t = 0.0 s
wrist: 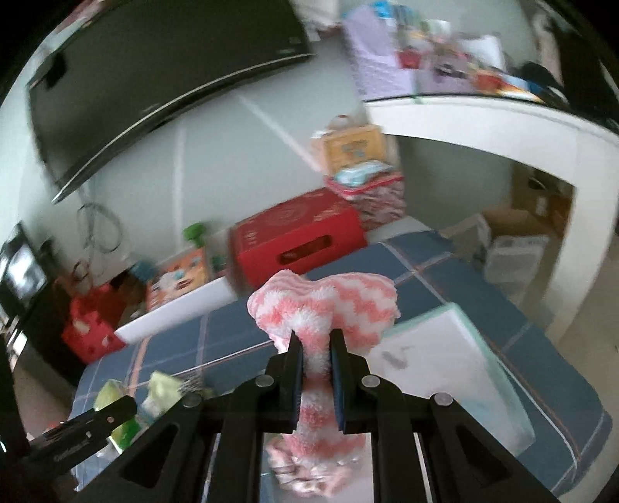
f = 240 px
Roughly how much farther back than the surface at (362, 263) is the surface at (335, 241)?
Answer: Approx. 13.5 centimeters.
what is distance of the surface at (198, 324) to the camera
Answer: Approx. 48.3 centimeters.
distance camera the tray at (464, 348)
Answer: Approx. 26.4 centimeters.
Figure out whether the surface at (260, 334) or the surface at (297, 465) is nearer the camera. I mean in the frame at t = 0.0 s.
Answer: The surface at (297, 465).
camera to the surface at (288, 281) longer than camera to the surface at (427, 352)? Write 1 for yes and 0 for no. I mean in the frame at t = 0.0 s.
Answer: 0
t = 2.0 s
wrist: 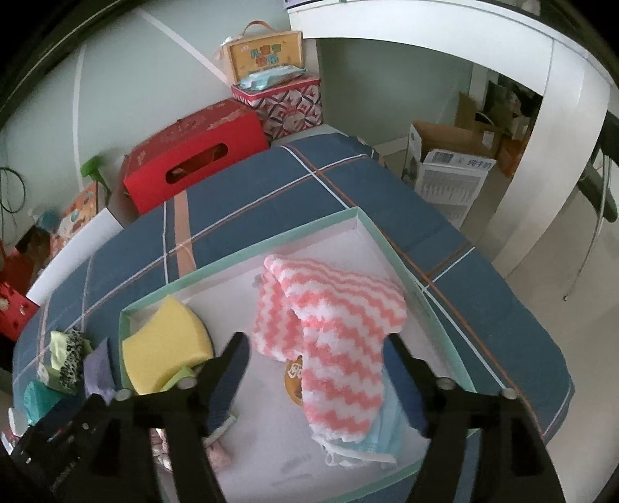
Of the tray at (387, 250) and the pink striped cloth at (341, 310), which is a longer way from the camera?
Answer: The tray.
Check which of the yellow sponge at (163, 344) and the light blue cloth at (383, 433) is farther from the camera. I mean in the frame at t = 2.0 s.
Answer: The yellow sponge.
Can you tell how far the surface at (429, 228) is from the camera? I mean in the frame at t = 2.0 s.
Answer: Approx. 24.9 centimeters.
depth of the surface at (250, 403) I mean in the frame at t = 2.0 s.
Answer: Approx. 17.6 centimeters.
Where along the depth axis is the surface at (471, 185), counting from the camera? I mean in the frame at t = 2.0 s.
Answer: Approx. 48.9 centimeters.
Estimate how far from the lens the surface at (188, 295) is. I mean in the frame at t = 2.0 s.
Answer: Approx. 23.0 centimeters.
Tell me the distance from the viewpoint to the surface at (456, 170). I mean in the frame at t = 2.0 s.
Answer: Approx. 45.1 centimeters.
